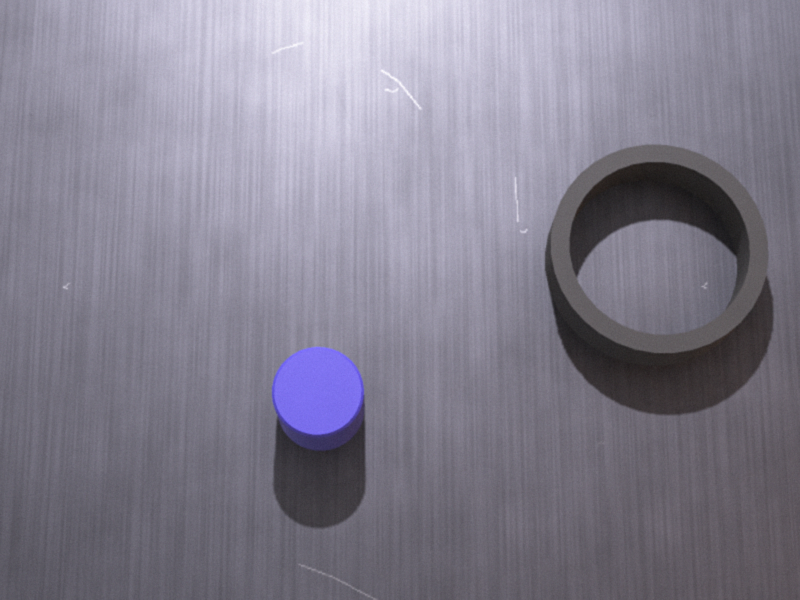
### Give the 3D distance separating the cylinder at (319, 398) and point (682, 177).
187 mm

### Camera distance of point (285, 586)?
624 mm

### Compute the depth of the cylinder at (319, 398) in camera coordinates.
609 mm

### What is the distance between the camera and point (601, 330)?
629 mm

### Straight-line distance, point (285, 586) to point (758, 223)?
249 mm

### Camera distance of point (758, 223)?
642 mm

